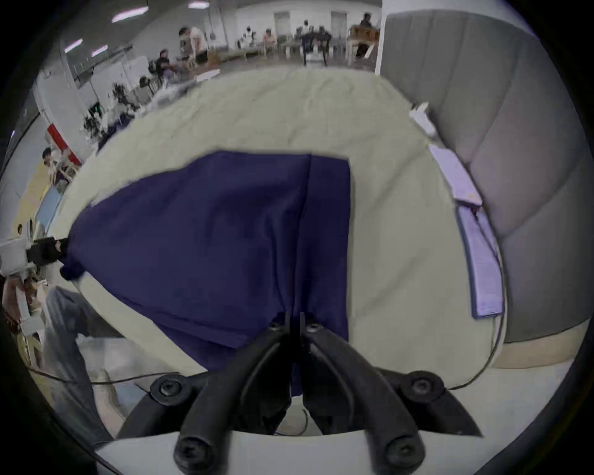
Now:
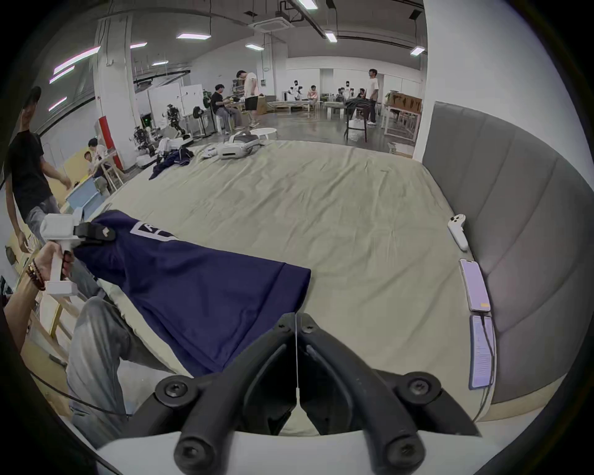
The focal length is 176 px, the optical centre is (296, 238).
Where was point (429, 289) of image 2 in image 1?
[382, 168]
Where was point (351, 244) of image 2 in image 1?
[268, 131]
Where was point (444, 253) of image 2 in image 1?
[403, 136]
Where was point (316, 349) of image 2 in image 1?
on the gripper
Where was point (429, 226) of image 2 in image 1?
[380, 113]
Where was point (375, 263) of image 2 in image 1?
[298, 144]
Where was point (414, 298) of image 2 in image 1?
[358, 177]
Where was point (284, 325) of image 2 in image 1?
on the gripper
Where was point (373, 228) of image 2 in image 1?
[301, 115]
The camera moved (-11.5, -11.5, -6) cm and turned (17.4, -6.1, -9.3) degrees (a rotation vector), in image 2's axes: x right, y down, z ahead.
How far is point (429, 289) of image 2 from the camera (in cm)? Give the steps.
Match in image 1: (382, 168)
Lens distortion: too large to triangulate
Estimated depth ≈ 28.5 cm
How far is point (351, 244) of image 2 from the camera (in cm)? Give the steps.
Match in image 1: (268, 131)
Lens distortion: too large to triangulate
Estimated depth ≈ 38.0 cm
